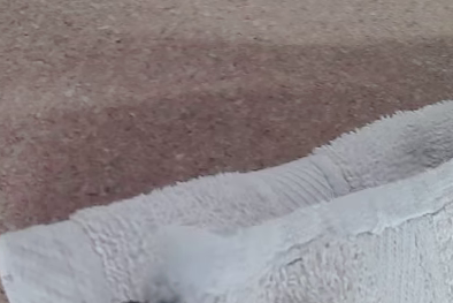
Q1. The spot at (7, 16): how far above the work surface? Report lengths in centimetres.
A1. Its height is 0.0 centimeters.

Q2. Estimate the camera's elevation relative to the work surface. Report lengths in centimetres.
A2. The camera is at 16.2 centimeters.

